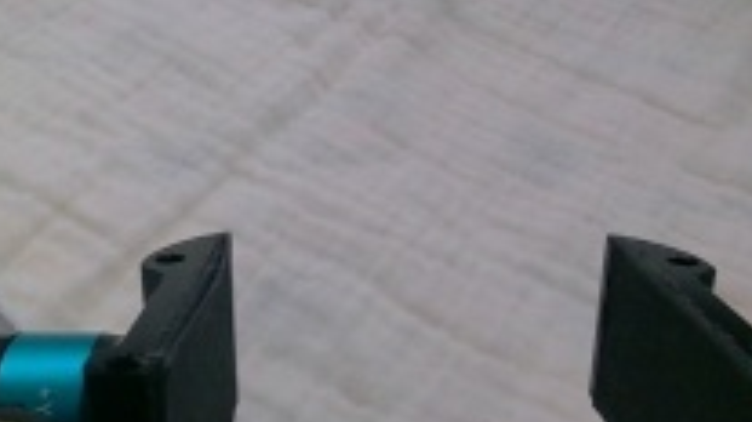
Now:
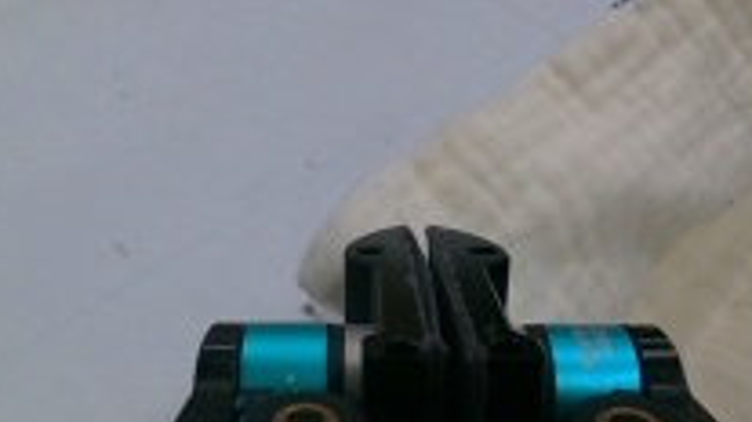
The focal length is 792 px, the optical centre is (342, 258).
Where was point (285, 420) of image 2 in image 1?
on the gripper
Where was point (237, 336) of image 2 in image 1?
on the gripper
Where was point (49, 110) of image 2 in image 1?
out of view
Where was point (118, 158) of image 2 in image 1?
out of view
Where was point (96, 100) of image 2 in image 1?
out of view
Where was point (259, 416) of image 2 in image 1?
on the gripper
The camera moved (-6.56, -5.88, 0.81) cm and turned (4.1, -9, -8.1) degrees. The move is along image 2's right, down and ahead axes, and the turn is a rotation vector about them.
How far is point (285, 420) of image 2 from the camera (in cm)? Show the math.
In image 1: it moves with the camera, so can't triangulate
Depth by eye ~ 7.3 cm
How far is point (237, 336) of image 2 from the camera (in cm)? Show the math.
In image 1: it moves with the camera, so can't triangulate
Depth by eye ~ 8.9 cm
